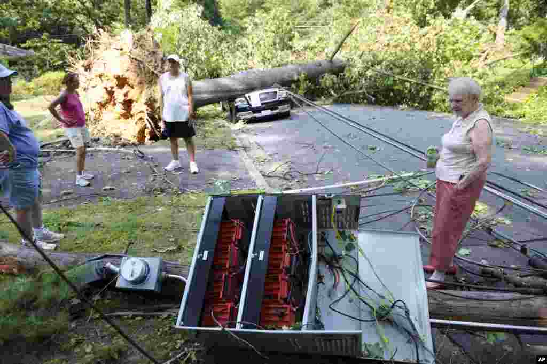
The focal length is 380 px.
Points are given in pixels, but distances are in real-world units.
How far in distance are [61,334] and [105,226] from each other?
178 centimetres

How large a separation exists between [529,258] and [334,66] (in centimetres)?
1134

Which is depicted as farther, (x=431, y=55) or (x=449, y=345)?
(x=431, y=55)

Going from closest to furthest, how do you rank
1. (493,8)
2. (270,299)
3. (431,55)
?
(270,299)
(431,55)
(493,8)

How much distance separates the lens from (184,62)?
11297 millimetres

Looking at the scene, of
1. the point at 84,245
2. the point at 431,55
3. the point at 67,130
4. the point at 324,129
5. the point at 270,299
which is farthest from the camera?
the point at 431,55

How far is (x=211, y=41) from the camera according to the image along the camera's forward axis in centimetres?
1250

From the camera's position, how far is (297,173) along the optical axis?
20.5 feet

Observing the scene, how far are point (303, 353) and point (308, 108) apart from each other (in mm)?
10372

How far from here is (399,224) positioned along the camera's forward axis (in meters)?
4.41

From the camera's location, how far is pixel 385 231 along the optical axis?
3105 millimetres

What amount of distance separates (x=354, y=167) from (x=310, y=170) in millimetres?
755

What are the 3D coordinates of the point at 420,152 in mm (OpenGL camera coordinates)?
(1945, 395, -5078)

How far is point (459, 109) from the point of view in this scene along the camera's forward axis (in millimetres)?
2762

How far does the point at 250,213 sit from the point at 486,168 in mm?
1733

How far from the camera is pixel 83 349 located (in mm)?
2557

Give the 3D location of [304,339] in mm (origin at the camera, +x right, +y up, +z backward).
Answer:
(165, -848, -2066)

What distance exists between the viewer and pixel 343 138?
8219 millimetres

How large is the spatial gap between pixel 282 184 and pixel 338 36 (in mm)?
11146

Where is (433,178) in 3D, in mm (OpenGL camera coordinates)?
(2372, 55, -5695)

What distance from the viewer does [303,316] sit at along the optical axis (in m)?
2.18

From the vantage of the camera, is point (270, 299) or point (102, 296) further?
point (102, 296)

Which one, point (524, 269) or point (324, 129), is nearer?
point (524, 269)
